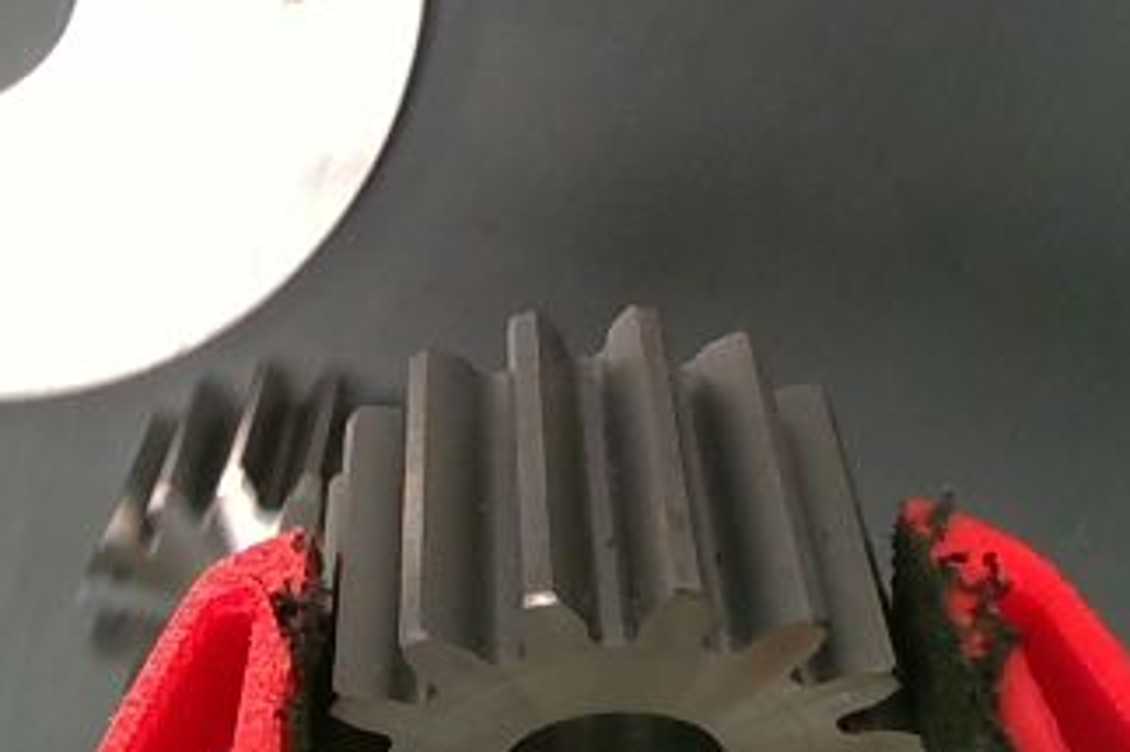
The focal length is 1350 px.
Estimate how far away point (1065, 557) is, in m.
0.218
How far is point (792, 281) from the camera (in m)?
0.197
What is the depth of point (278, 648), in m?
0.082
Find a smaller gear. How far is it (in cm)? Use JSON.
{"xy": [229, 477], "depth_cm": 17.9}
